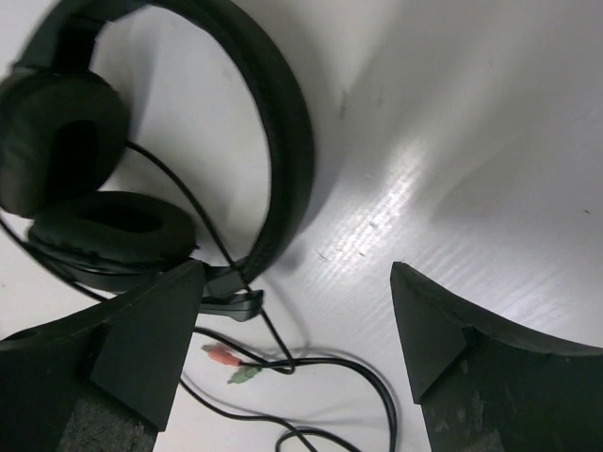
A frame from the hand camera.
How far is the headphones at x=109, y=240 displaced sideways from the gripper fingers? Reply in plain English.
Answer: The left-right offset of the headphones at x=109, y=240 with respect to the end effector is 9.7 cm left.
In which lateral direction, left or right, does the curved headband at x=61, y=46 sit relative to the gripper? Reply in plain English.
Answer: Aligning the TCP with the curved headband at x=61, y=46 requires a shift to the left.
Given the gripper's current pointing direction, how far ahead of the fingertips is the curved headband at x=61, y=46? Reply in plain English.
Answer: The axial distance from the jaws to the curved headband at x=61, y=46 is 10.1 cm.
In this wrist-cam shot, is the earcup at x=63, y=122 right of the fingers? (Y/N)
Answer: N
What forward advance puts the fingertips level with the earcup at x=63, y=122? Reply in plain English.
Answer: Depth-wise, along the approach, the earcup at x=63, y=122 lies in front of the fingers by 7.7 cm.
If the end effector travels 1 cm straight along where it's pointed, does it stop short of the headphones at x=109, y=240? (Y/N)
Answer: Y
